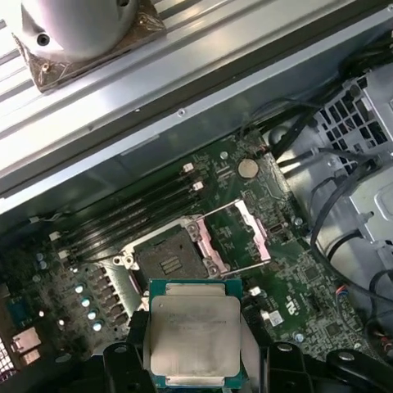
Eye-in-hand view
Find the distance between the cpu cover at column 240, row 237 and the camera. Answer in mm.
approximately 331 millimeters

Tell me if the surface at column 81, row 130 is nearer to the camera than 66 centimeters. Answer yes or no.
yes

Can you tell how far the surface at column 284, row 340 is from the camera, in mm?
approximately 324 millimeters

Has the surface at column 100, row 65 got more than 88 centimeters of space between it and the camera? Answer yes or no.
no

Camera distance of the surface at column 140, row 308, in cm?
approximately 31.8 centimeters

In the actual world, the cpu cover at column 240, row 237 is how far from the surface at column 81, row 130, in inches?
approximately 8.2 inches

